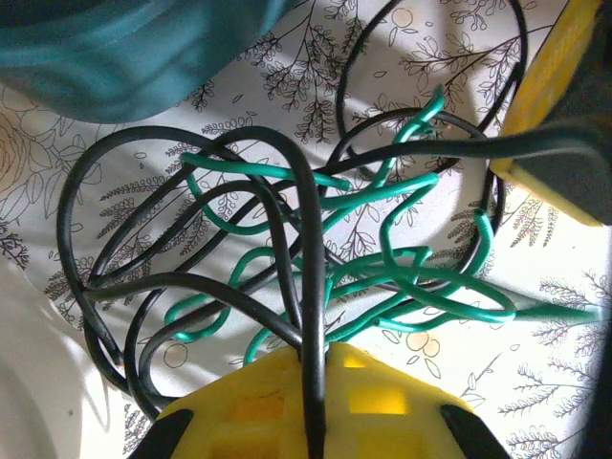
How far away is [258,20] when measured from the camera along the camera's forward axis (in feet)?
0.445

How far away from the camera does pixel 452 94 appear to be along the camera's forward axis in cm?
15.2

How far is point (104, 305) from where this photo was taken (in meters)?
0.129

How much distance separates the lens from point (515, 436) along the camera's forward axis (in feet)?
0.448

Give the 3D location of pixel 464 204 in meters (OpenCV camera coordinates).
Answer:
(0.061, -0.010, 0.146)

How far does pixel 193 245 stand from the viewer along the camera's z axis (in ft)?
0.443

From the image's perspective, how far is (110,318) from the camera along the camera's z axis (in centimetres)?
12.9

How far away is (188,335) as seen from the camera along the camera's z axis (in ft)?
0.426

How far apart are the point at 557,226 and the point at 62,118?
0.196 metres

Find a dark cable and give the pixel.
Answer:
(308, 240)

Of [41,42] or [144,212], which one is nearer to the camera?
[41,42]

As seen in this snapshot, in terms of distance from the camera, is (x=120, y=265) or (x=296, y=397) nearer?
(x=296, y=397)

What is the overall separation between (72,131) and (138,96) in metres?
0.035

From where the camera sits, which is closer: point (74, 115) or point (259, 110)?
point (74, 115)

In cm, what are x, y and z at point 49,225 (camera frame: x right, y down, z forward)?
(-9.2, -0.2, 13.1)

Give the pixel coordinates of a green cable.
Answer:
(403,274)

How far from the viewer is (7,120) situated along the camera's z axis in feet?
0.441

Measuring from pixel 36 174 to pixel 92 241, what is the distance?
32mm

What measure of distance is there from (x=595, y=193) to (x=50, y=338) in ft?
0.574
